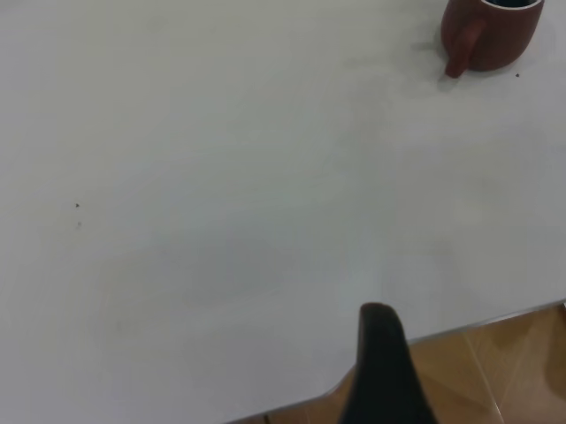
- Which is closer: the spot at column 513, row 49, the spot at column 410, row 316?
- the spot at column 410, row 316
- How far is the cup at column 492, row 36 from where the picture was taken?
- 53.7 cm
- What's the distance to the spot at column 495, row 298 from the camera position?
- 49.0 cm
- Estimate the distance between the camera and the spot at column 237, row 386.
- 46.0 cm
- I want to know how far the spot at column 357, row 129 is from the camera.
- 57.2 cm
- Find the depth of the spot at column 105, row 321.
- 48.6 cm
- Based on this photo, what's the distance between the cup at column 492, row 36 and the spot at column 179, row 94?
- 32.7 cm
